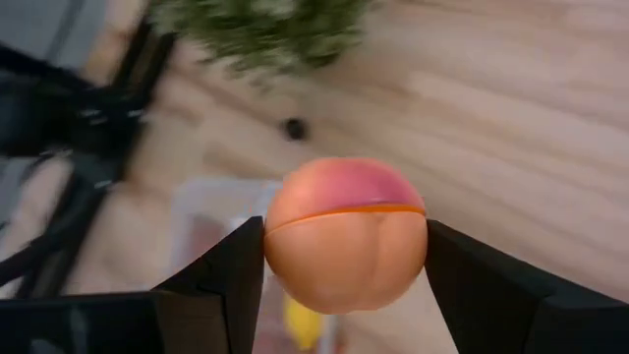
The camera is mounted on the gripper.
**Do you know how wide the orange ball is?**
4.8 centimeters

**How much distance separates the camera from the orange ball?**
8.4 centimeters

